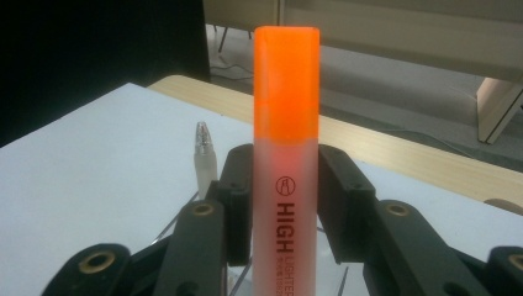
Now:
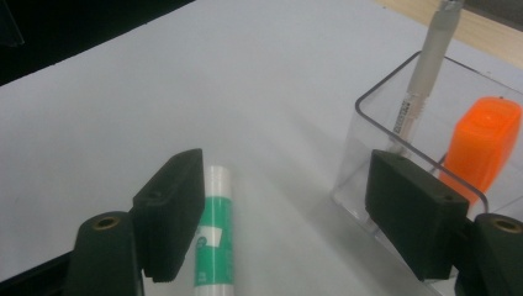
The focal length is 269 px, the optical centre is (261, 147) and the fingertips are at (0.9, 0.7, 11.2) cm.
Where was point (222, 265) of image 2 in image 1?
out of view
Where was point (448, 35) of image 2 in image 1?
[212, 171]
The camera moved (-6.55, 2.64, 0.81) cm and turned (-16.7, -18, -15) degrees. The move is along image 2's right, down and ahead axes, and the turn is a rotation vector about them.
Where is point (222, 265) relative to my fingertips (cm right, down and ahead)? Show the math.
In image 1: out of view, so can't triangulate
Depth ≈ 16.6 cm
Right of the camera = (x - centre x) × depth / focal length = (222 - 261) × 16.6 / 269 = -2.4 cm
Down from the camera = (y - centre y) × depth / focal length = (265 - 147) × 16.6 / 269 = 7.3 cm
Offset = (right, down, depth) - fingertips = (-2.4, 7.3, 16.6) - (0.9, 0.7, 11.2) = (-3.3, 6.6, 5.4) cm
Would closing now pinch that exact spot? no
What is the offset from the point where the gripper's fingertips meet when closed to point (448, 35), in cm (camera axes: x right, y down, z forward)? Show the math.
In image 1: (212, 171)
Lens distortion: small
With the camera's turn undone = (212, 171) rotated by (16.7, 18, 15) degrees = (303, 90)
Parallax in x = 303 - 448 = -145 px
Pixels from centre = 303 - 261 = 42 px
Depth = (focal length × move right - pixels from centre × move ahead) / parallax = (269 × (-6.55) - 42 × 0.81) / (-145) = (-1761.95 - 34.02) / (-145) = -1795.97 / (-145) = 12.4 cm
Right of the camera ≈ 8.8 cm
Down from the camera ≈ -5.2 cm
Offset = (right, down, depth) - fingertips = (8.8, -5.2, 12.4) - (0.9, 0.7, 11.2) = (7.9, -5.9, 1.2) cm
Would closing now pinch that exact spot? no
